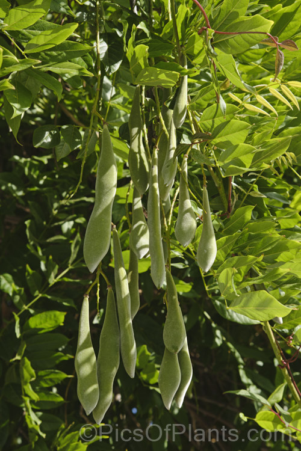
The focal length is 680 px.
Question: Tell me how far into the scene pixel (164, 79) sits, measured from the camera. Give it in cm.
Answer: 60.4 centimeters

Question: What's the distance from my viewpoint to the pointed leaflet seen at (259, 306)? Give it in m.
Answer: 0.612 meters

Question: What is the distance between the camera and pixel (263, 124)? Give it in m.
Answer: 0.679 meters

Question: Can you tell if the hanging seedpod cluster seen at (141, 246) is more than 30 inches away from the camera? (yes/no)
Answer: No

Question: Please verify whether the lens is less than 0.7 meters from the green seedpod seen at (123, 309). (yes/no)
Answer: Yes

